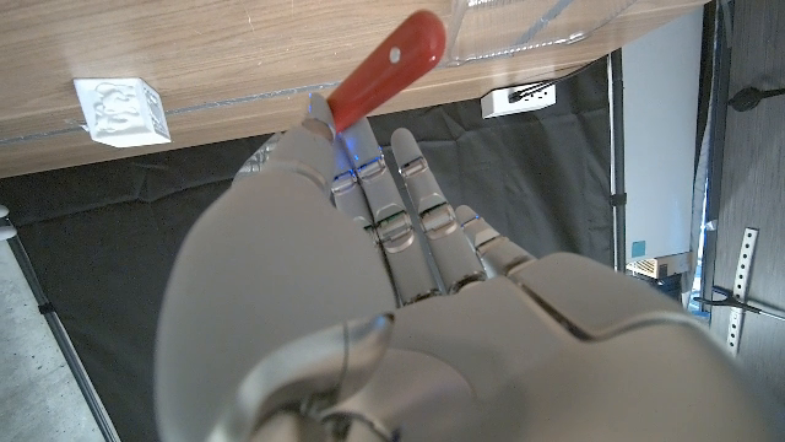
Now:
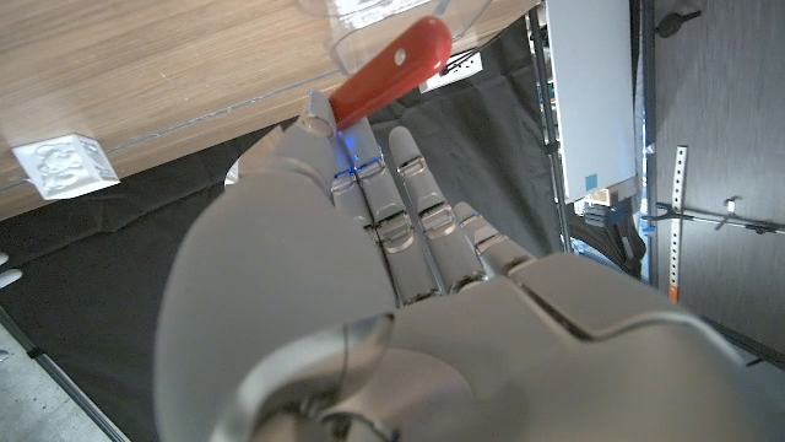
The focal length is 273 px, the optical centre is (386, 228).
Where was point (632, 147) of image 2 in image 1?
[688, 221]
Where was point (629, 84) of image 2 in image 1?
[692, 153]
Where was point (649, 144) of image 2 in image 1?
[710, 220]
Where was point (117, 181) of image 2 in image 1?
[169, 139]
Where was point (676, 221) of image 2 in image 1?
[737, 311]
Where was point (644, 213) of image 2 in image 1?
[696, 294]
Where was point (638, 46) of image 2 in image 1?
[706, 116]
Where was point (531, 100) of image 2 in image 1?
[601, 145]
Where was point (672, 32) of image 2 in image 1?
[749, 107]
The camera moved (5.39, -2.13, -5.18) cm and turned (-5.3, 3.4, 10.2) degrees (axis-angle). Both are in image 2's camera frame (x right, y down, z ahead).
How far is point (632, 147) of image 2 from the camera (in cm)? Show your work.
Match in image 1: (688, 221)
Lens distortion: small
Without the rotation = (688, 221) rotated by (5.3, -3.4, -10.2) degrees = (651, 147)
Shift in x = 651 - 632 = 19 px
Pixels from centre = 651 - 386 = 265 px
Depth = (focal length * move right - pixels from centre * move ahead) / shift = (273 * 5.39 - 265 * (-5.18)) / 19 = (1471.47 - (-1372.7)) / 19 = 2844.17 / 19 = 149.7 cm
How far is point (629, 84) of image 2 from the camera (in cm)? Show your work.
Match in image 1: (692, 153)
Lens distortion: small, but non-square pixels can throw off triangulation
Depth: about 141.7 cm
